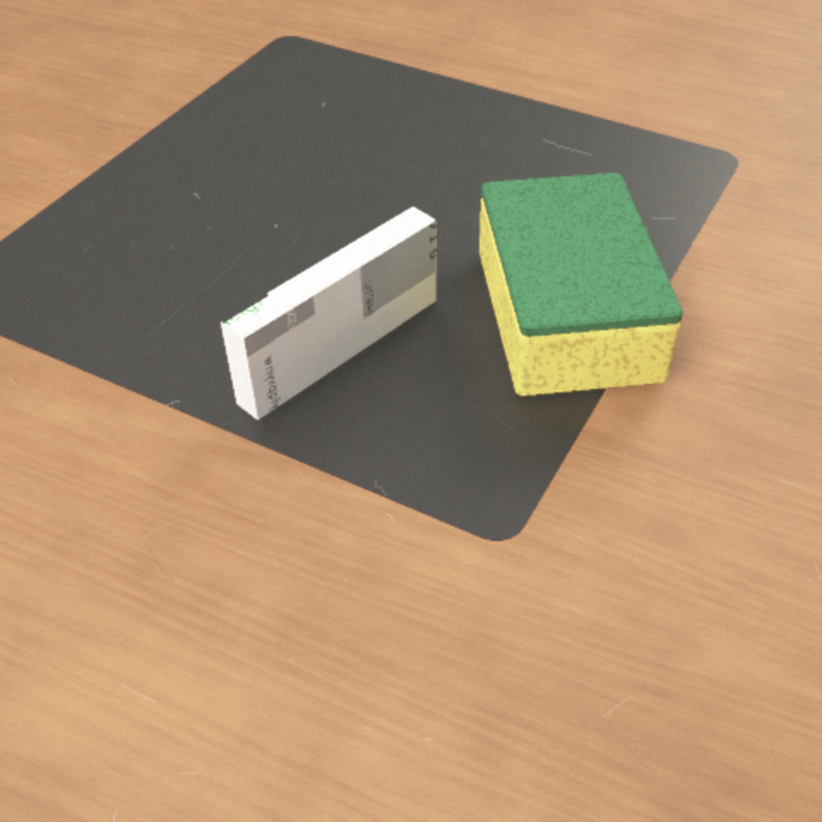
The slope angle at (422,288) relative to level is 90°.
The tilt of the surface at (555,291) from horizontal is 0°.
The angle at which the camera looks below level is 46°.
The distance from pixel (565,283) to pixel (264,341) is 120mm.
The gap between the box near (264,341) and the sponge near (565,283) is 25mm.
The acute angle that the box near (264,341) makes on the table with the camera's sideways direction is 45°.
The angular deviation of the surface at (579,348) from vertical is 0°.
